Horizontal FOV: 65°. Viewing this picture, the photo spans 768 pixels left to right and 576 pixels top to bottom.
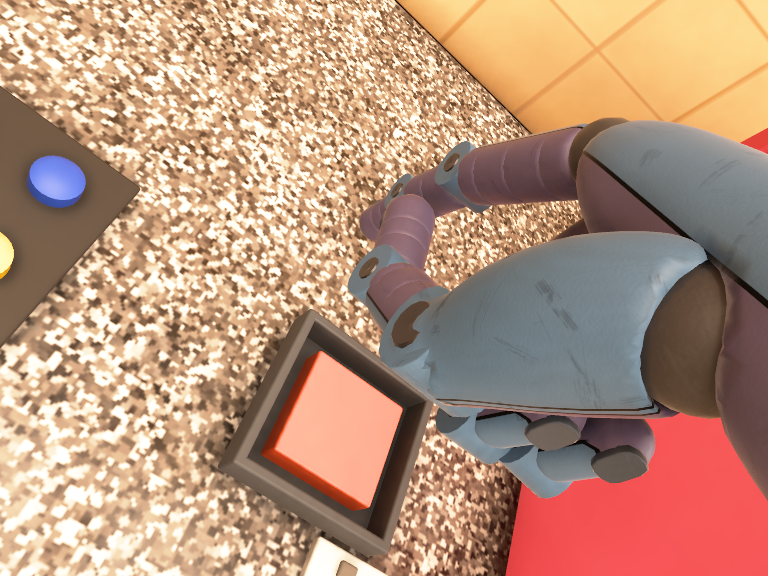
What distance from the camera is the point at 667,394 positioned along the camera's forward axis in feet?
0.275

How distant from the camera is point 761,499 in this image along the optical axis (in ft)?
1.050

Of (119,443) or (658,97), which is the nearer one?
(119,443)

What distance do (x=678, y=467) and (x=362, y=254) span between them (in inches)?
10.52

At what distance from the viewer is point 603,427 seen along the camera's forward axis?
0.126 meters

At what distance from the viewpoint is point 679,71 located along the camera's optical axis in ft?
2.045

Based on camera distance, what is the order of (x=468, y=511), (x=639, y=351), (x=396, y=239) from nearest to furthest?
(x=639, y=351)
(x=396, y=239)
(x=468, y=511)

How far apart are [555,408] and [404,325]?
1.49 inches

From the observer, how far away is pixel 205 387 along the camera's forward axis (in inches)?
14.57

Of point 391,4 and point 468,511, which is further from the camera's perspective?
point 391,4

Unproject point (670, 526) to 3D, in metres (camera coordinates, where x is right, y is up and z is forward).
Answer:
(0.165, -0.138, 0.351)

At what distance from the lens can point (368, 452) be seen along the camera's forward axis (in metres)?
0.391

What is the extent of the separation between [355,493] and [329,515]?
25mm

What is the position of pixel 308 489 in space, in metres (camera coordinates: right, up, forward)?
(-0.047, -0.125, 0.378)

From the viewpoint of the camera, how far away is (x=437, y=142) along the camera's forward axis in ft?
1.995

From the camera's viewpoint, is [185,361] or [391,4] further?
[391,4]

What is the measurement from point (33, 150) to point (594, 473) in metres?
0.347

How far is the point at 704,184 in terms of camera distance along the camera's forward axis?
0.298 feet

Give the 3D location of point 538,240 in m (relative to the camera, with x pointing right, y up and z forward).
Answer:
(0.165, 0.051, 0.650)

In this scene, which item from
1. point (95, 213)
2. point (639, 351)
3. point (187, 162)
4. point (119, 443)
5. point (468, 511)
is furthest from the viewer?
point (468, 511)

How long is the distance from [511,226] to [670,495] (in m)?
0.329

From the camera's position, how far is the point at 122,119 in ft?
1.330

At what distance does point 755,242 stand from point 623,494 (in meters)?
0.357
